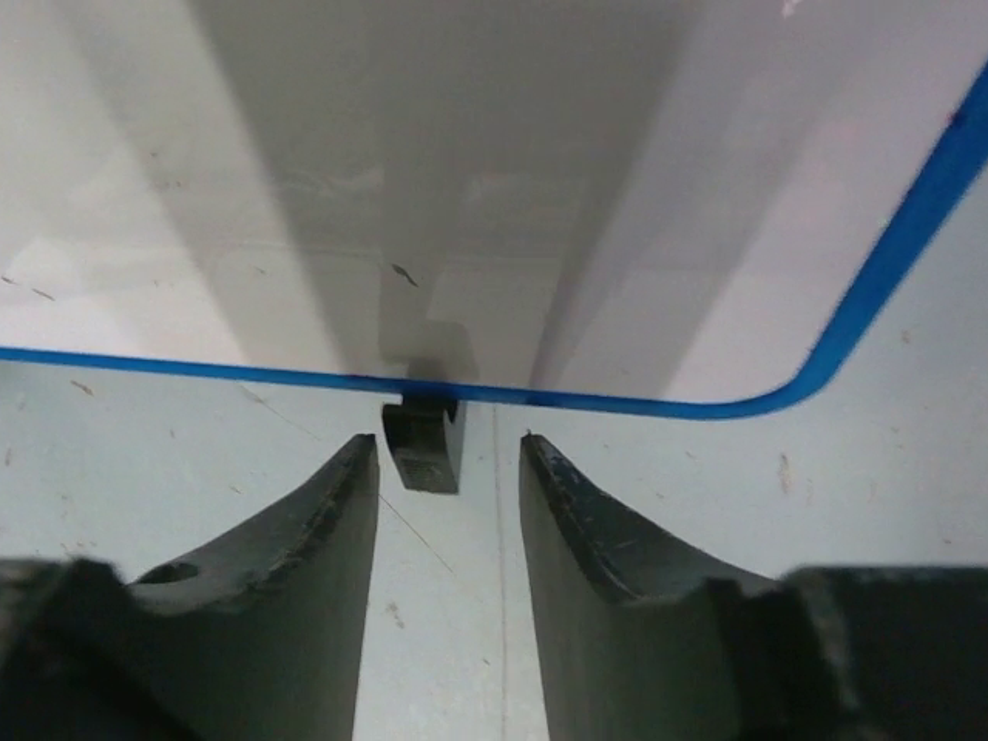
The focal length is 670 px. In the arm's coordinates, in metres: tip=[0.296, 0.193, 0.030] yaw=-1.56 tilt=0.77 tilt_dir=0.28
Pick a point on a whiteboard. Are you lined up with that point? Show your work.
Whiteboard: pixel (284, 127)
Where the gripper would land if lowered vertically: (449, 449)
Gap right in the image ≈ -0.015 m
Gap up in the image ≈ 0.062 m
Image right, in the arm's axes = (cos(yaw), sin(yaw)) = (cos(-1.56), sin(-1.56)) = (0.011, -1.000)
Image up, in the arm's axes = (-sin(yaw), cos(yaw)) = (1.000, 0.011)
Move = gap right × image right + gap up × image up = -0.015 × (0.011, -1.000) + 0.062 × (1.000, 0.011) = (0.062, 0.016) m
Target = tip + move = (0.296, 0.193) + (0.062, 0.016) = (0.358, 0.209) m
Distance to move = √(0.062² + 0.016²) = 0.064 m
Lined up (within 0.02 m)? 0.064 ≥ 0.02, so no
